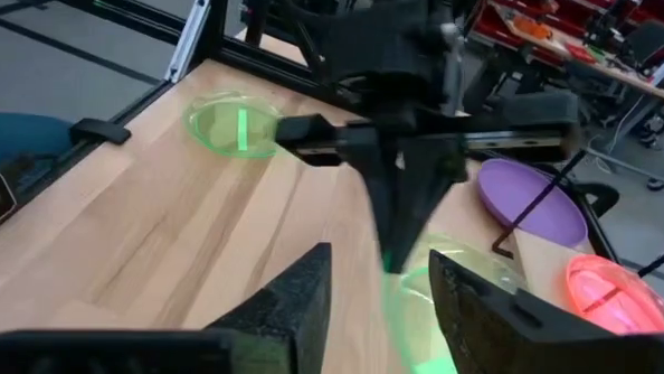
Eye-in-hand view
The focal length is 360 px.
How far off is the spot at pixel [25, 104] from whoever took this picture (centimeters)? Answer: ~164 cm
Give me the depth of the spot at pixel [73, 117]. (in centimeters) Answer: ~168 cm
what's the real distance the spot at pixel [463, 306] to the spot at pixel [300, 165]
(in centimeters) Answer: ~44 cm
